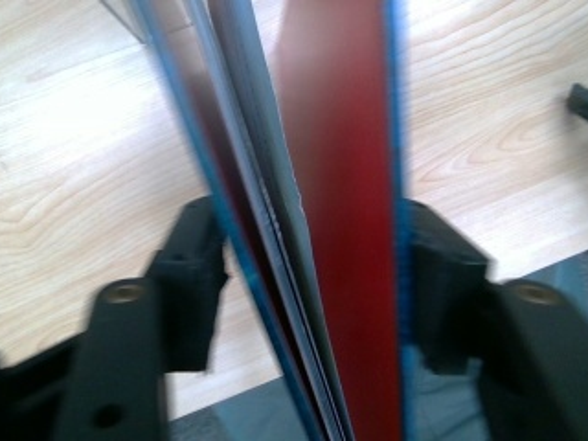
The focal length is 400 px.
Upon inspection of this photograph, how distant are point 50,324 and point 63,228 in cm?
9.8

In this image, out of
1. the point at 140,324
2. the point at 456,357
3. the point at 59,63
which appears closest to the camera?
the point at 140,324

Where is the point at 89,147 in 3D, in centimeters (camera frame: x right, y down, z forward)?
(-18.5, -6.6, 34.4)

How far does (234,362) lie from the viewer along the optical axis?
1.298 ft

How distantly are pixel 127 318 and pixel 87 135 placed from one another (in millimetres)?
334

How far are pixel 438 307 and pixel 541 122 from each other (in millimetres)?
380

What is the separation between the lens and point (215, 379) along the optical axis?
1.302 feet

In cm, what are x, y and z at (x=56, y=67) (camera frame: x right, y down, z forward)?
(-20.8, -13.5, 33.0)

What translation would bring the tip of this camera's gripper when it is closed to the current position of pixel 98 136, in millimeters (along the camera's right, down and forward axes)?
(-177, -82, 230)

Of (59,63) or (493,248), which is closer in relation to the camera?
(59,63)

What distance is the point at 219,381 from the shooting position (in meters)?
0.398

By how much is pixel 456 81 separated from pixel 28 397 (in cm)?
39.6

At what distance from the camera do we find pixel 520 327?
64mm

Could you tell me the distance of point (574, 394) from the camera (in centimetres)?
5.2

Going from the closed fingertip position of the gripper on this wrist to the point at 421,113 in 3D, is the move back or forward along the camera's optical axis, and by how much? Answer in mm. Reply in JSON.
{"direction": "forward", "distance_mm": 260}

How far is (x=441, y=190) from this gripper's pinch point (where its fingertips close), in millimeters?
307

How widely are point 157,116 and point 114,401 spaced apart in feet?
1.098

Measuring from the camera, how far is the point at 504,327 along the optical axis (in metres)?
0.068

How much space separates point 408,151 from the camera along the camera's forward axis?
0.376 m

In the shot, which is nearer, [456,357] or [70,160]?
[456,357]

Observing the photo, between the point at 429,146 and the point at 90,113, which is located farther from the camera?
the point at 429,146

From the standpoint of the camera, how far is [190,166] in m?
0.357

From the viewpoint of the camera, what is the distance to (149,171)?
35.4cm

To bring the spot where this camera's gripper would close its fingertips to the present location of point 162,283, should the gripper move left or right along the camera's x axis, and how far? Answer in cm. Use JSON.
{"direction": "left", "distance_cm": 2.7}

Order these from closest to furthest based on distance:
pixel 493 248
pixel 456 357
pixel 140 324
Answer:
pixel 140 324
pixel 456 357
pixel 493 248

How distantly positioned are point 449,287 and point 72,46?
1.221 ft

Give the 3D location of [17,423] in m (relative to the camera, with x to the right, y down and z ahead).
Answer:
(-0.043, 0.031, 0.058)
